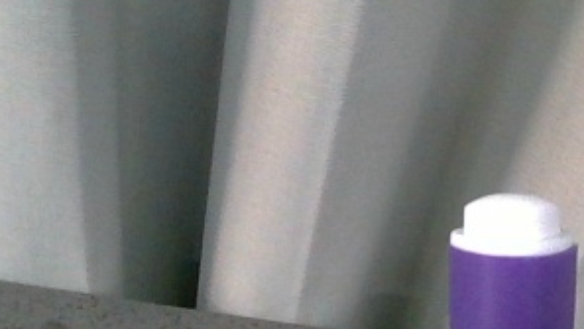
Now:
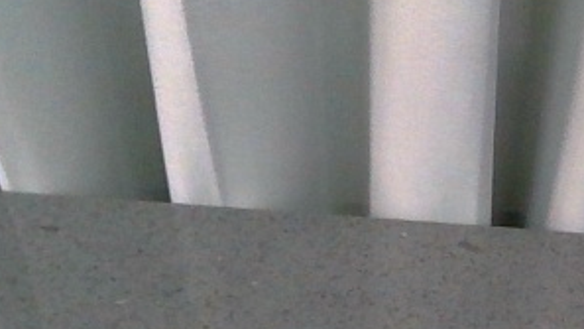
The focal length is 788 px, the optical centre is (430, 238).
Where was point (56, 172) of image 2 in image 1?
out of view
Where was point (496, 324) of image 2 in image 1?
out of view
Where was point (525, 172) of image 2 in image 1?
[176, 221]
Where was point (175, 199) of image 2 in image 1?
out of view
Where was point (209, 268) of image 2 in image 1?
out of view
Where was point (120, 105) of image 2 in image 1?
out of view
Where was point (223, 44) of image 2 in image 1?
out of view
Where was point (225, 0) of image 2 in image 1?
out of view
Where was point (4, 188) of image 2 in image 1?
out of view
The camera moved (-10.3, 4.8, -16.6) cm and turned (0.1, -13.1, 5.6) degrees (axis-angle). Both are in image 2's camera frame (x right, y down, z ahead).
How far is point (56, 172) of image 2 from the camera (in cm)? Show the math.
In image 1: out of view, so can't triangulate
Depth by eye: about 56.0 cm
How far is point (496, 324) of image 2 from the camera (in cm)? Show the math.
In image 1: out of view, so can't triangulate
Depth by eye: about 47.2 cm
